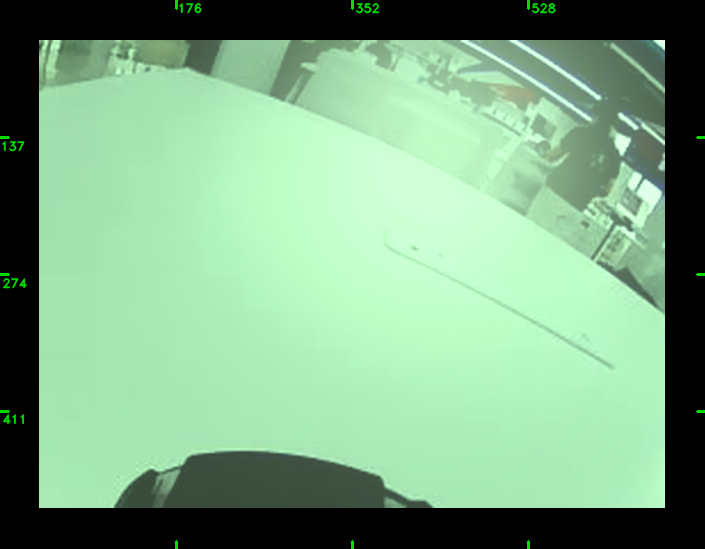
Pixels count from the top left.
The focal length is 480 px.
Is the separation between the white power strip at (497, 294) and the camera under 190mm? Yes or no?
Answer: No
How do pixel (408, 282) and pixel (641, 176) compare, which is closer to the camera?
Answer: Pixel (408, 282)
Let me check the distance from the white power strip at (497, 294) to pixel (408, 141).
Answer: 649mm
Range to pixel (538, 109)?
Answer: 5933mm
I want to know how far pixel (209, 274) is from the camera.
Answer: 275mm
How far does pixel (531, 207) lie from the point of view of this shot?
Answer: 3024mm
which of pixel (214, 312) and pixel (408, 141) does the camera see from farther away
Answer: Pixel (408, 141)
